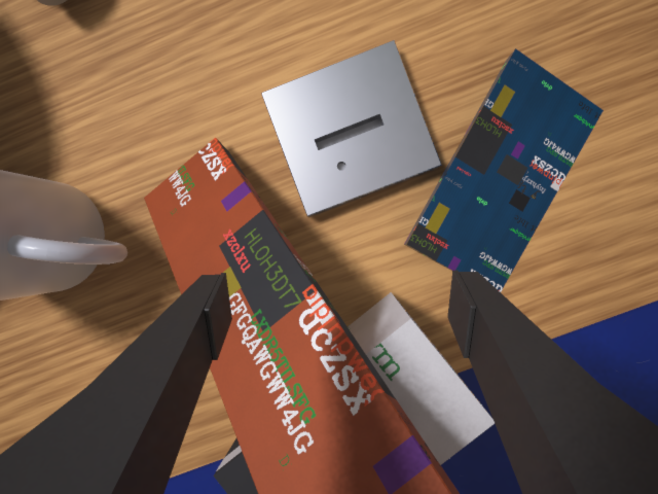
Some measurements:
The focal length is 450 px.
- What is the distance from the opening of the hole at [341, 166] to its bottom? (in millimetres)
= 5
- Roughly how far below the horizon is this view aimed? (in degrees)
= 87
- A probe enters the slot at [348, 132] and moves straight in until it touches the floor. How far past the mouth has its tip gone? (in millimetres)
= 10
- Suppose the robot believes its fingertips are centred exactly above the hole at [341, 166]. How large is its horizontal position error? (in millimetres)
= 60
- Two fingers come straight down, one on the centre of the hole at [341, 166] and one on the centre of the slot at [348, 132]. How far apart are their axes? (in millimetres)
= 20
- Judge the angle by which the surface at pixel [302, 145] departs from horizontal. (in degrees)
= 0
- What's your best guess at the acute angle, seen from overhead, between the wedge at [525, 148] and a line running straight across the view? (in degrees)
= 61
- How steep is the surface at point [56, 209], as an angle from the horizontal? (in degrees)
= 90
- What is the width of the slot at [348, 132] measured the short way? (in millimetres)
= 7
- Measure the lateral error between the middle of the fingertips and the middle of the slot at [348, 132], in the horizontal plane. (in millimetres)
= 79
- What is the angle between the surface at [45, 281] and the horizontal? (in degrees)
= 90
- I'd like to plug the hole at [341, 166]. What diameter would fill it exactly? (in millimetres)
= 5
